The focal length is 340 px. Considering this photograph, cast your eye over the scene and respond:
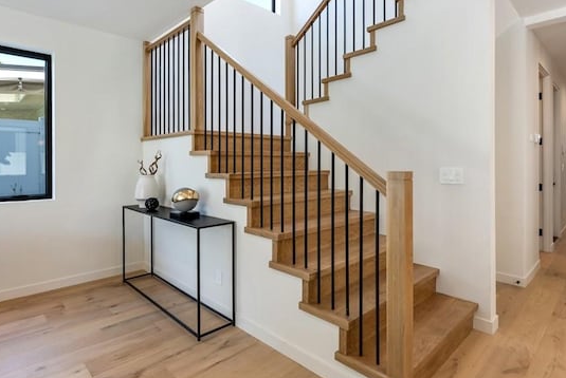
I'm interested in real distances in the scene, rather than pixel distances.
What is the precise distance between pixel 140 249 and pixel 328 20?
3602 millimetres

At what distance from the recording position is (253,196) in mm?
2510

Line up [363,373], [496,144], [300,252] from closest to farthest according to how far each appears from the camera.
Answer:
1. [363,373]
2. [300,252]
3. [496,144]

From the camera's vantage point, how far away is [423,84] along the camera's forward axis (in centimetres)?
262

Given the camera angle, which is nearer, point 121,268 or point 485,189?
point 485,189

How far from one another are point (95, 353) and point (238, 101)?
305cm

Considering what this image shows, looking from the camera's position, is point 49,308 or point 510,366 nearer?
point 510,366

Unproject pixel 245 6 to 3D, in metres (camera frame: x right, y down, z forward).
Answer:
(-0.47, -2.32, 4.38)

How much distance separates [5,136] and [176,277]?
6.17 ft

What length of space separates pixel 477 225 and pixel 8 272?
3.70 m

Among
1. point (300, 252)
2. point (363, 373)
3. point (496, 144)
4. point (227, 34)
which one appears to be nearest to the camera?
point (363, 373)

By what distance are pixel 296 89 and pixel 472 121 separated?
6.37ft

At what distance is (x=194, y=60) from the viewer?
2.96m

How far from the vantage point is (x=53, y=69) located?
119 inches

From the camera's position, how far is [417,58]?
8.71ft

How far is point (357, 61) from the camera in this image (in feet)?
10.0

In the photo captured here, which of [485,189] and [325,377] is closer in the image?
[325,377]

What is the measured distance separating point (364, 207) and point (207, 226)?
1538 mm

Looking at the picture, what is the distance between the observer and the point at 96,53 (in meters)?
3.28

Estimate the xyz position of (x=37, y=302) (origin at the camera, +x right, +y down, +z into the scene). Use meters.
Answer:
(-2.02, 0.94, 2.81)

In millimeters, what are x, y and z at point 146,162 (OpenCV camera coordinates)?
(-1424, -280, 3576)

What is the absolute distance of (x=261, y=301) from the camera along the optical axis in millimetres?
2248

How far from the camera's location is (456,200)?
250 cm
